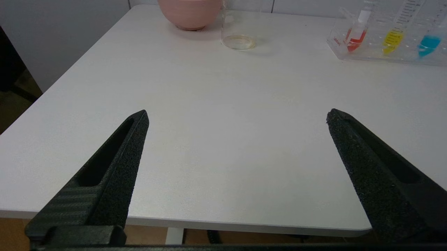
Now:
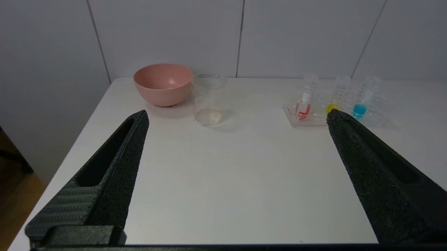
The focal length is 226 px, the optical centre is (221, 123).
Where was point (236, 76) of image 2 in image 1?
[272, 12]
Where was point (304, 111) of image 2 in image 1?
[358, 37]
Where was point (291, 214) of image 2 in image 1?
hidden
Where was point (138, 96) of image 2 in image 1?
[160, 20]
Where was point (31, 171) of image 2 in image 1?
hidden
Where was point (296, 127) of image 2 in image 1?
[344, 59]
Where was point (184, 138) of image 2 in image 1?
[210, 59]
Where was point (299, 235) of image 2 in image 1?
hidden
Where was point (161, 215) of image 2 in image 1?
[178, 124]
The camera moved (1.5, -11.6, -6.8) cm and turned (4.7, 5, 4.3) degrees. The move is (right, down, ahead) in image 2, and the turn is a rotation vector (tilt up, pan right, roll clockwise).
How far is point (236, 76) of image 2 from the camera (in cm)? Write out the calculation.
In image 1: (272, 12)
Lens distortion: small
Without the rotation = (272, 12) rotated by (-4.7, -5, -4.3) degrees = (243, 33)
Disparity in y = 33 − 76 = -43 px
Pixels from centre = 33 − 123 = -90 px
Depth = (focal length × move down − pixels from centre × move ahead) / disparity = (226 × (-11.6) − (-90) × (-6.8)) / (-43) = (-2621.6 − 612) / (-43) = -3233.6 / (-43) = 75.2 cm
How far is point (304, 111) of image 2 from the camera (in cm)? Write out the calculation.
In image 1: (358, 37)
Lens distortion: small
Without the rotation = (358, 37) rotated by (-4.7, -5, -4.3) degrees = (323, 52)
Disparity in y = 52 − 111 = -59 px
Pixels from centre = 52 − 123 = -71 px
Depth = (focal length × move down − pixels from centre × move ahead) / disparity = (226 × (-11.6) − (-71) × (-6.8)) / (-59) = (-2621.6 − 482.8) / (-59) = -3104.4 / (-59) = 52.6 cm
